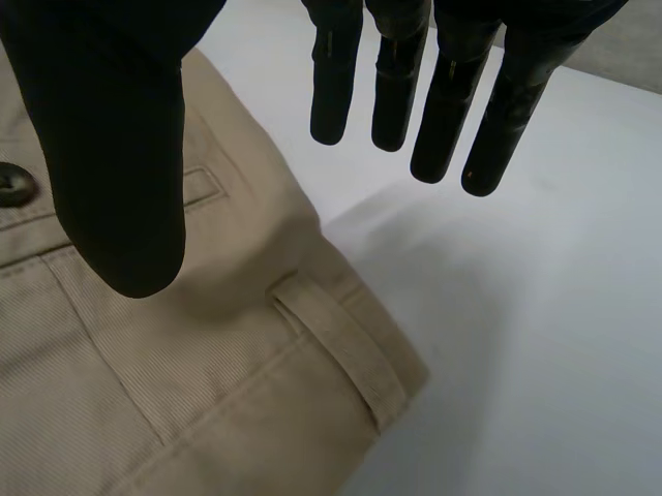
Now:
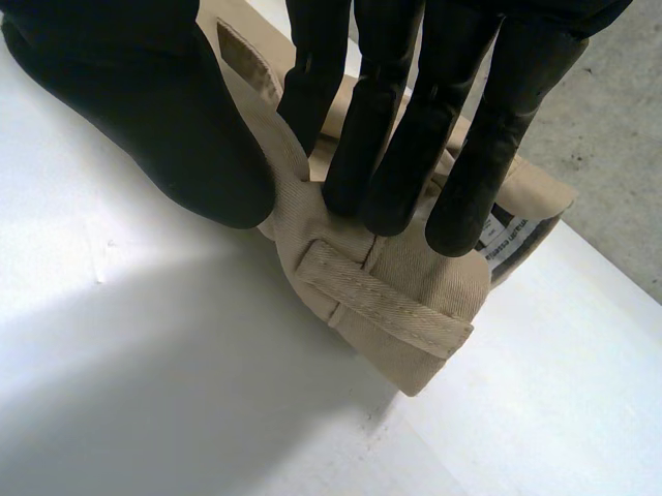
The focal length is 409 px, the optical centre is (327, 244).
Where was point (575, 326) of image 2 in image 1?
out of view
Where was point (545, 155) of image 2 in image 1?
[647, 35]
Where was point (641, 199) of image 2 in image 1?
out of view
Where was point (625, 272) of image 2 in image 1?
out of view
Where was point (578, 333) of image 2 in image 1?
out of view
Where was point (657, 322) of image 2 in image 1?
out of view
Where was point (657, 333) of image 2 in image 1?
out of view
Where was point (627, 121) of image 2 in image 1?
out of view
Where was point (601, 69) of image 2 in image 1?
out of view
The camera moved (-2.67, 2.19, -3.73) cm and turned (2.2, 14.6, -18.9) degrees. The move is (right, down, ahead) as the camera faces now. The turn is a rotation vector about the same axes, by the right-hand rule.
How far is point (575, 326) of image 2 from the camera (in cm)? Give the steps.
Match in image 1: out of view, so can't triangulate
Depth by eye ≈ 42.3 cm
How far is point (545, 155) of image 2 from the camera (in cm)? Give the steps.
Match in image 1: (647, 35)
Lens distortion: small
Without the rotation = (647, 35) rotated by (-2.2, -14.6, 18.9) degrees = (540, 164)
Disparity in y = 164 - 155 = 9 px, too small to triangulate
Depth by eye ≈ 59.9 cm
